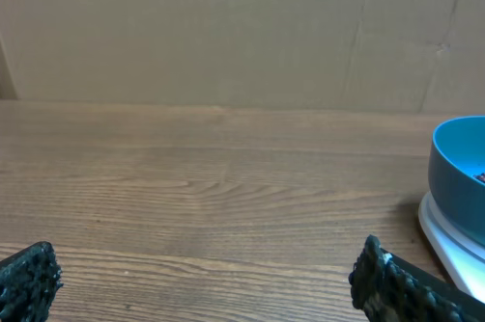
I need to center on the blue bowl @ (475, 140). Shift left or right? Right, that's it.
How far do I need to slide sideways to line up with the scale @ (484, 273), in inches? It comes to 8.9 in right.
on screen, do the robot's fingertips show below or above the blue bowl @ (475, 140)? The robot's fingertips appear below the blue bowl @ (475, 140) in the photo.
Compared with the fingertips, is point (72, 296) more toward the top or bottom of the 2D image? Point (72, 296) is nearer the bottom of the 2D image than the fingertips.
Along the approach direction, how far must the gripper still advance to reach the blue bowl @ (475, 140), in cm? Something like 23.2 cm.
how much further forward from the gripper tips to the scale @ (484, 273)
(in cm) 11.6 cm along the approach axis.
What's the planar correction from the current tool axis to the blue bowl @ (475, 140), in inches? Shift 11.1 in right and 2.6 in down.
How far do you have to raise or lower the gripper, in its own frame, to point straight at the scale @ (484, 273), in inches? The gripper should go 5.3 in down.
